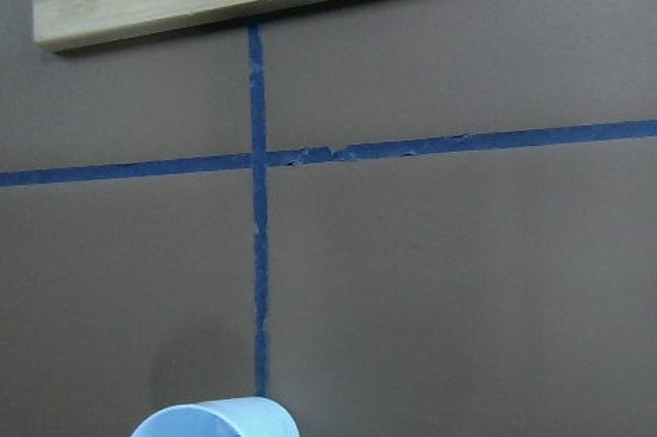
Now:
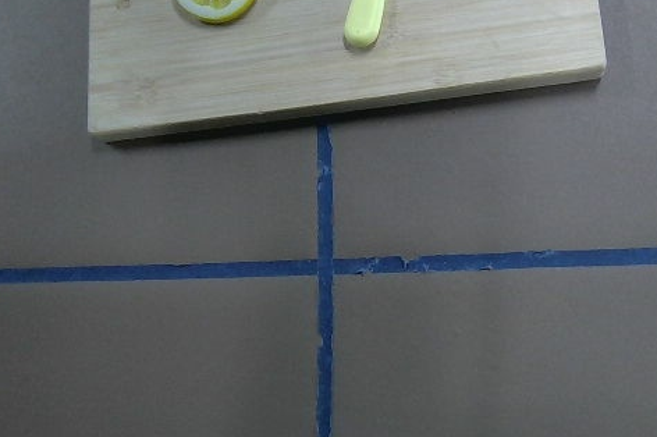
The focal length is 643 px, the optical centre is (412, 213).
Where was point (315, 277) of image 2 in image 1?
[249, 170]
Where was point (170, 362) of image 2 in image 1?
[121, 254]
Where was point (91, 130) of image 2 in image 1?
[36, 39]
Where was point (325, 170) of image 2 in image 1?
[256, 68]
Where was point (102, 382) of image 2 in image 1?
[61, 274]
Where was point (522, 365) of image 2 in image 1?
[442, 243]
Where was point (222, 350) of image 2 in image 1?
[166, 241]
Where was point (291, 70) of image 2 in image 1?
out of view
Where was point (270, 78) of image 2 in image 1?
out of view
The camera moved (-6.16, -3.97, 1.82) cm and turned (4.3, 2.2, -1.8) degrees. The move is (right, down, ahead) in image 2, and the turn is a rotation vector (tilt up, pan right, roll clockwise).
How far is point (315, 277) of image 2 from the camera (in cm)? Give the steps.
In image 1: (249, 170)
Lens distortion: small
With the camera's turn undone = (249, 170) rotated by (-4.3, -2.2, 1.8) degrees = (224, 213)
Parallax in x = 224 - 315 = -91 px
Pixels from centre = 224 - 412 = -188 px
Depth = (focal length · move right - pixels from centre · move ahead) / parallax = (643 · (-6.16) - (-188) · 1.82) / (-91) = (-3960.88 - (-342.16)) / (-91) = -3618.72 / (-91) = 39.8 cm
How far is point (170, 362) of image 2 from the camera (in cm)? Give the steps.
In image 1: (121, 254)
Lens distortion: small
With the camera's turn undone = (121, 254) rotated by (-4.3, -2.2, 1.8) degrees = (87, 294)
Parallax in x = 87 - 170 = -83 px
Pixels from centre = 87 - 412 = -325 px
Depth = (focal length · move right - pixels from centre · move ahead) / parallax = (643 · (-6.16) - (-325) · 1.82) / (-83) = (-3960.88 - (-591.5)) / (-83) = -3369.38 / (-83) = 40.6 cm
